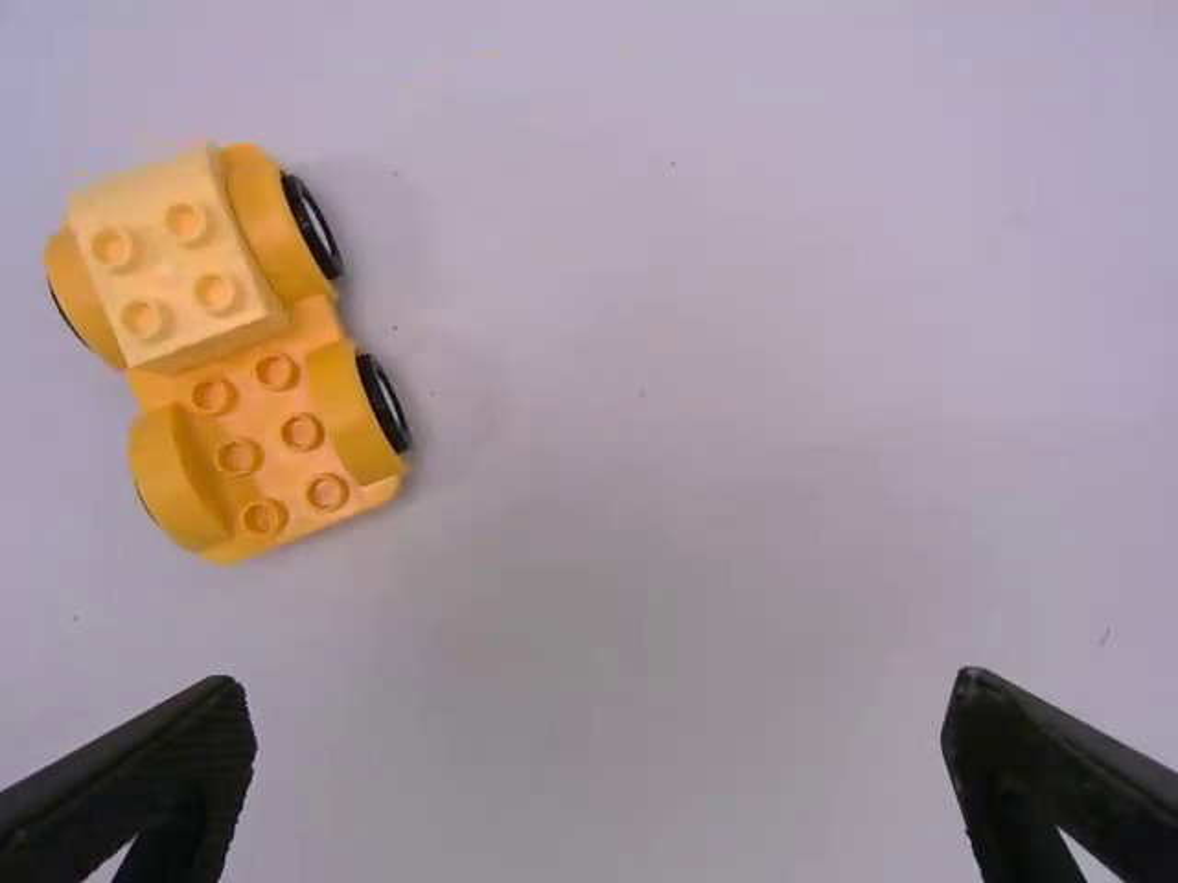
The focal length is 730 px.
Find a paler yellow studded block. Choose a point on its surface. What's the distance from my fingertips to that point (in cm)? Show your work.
Where the fingertips would meet: pixel (596, 714), depth: about 9.5 cm
Paler yellow studded block: pixel (194, 265), depth: about 15.1 cm
Forward = object depth - fingertip depth = 15.1 - 9.5 = 5.6 cm
Right of the fingertips: about -8.4 cm
Down from the fingertips: about -7.4 cm
Distance = sqrt(forward^2 + right^2 + down^2) = sqrt(5.6^2 + (-8.4)^2 + (-7.4)^2) = 12.5 cm
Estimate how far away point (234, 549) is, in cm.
17.2
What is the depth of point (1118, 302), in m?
0.216
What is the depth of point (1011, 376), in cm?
21.3
